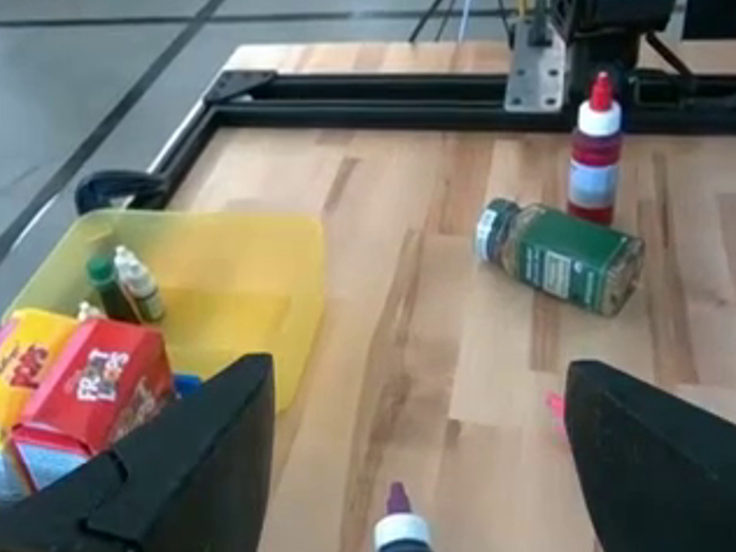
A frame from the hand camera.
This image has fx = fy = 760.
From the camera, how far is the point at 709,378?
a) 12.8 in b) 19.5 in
b) 19.5 in
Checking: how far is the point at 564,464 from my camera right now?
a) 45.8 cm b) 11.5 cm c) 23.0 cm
a) 45.8 cm
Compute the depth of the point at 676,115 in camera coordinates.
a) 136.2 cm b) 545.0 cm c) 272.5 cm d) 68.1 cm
d) 68.1 cm
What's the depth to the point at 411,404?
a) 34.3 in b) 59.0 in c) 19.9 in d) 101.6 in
c) 19.9 in
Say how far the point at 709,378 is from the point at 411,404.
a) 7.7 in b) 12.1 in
a) 7.7 in
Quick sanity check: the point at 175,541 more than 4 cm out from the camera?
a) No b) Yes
b) Yes
